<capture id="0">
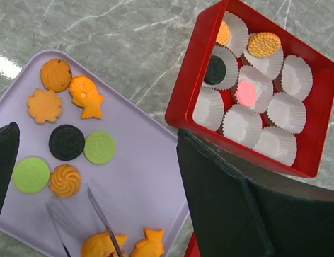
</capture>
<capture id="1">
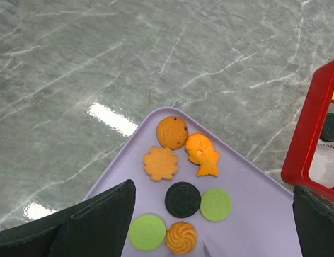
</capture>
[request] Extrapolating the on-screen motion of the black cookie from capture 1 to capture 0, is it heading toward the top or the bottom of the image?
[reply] the top
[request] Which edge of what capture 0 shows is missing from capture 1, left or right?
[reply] right
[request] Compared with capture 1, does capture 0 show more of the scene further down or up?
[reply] down
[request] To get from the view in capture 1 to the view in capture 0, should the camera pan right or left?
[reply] right
